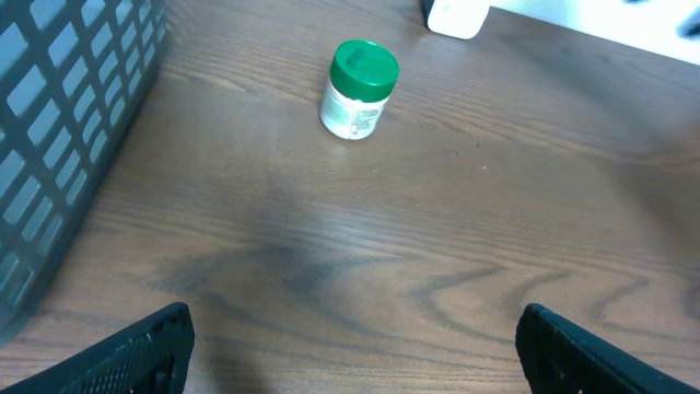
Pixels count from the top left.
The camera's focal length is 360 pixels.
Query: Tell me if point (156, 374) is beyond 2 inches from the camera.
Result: Yes.
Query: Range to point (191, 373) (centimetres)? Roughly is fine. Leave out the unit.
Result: 25
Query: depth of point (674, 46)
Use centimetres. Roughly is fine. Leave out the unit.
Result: 74
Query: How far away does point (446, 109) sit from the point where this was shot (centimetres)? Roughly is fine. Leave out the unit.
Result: 47
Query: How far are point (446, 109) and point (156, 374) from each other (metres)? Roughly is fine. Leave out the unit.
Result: 0.45
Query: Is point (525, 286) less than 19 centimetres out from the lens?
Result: No.
